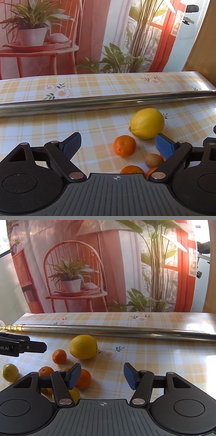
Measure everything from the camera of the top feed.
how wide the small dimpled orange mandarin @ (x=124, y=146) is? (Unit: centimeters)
3.6 centimeters.
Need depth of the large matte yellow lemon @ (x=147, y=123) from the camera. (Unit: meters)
0.220 meters.
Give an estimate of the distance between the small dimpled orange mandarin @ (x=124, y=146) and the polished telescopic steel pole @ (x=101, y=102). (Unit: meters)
0.101 meters.
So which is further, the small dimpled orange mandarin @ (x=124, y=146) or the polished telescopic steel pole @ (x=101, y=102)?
The polished telescopic steel pole.
